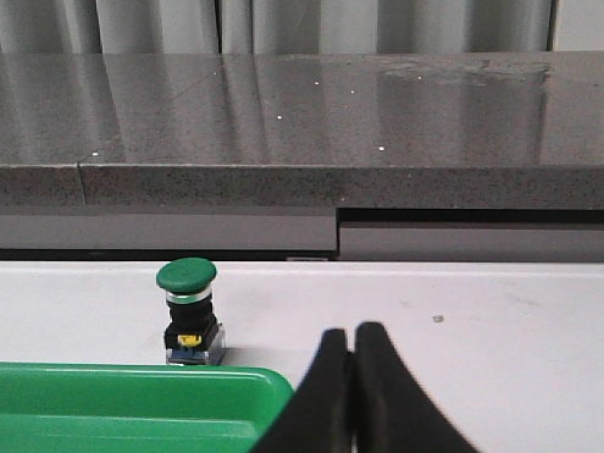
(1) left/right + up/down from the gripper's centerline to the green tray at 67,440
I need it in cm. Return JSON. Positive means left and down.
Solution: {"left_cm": 17.1, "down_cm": 18.5}
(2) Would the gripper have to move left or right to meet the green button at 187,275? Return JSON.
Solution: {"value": "left"}
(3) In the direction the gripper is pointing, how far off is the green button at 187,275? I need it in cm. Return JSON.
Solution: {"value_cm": 25.1}
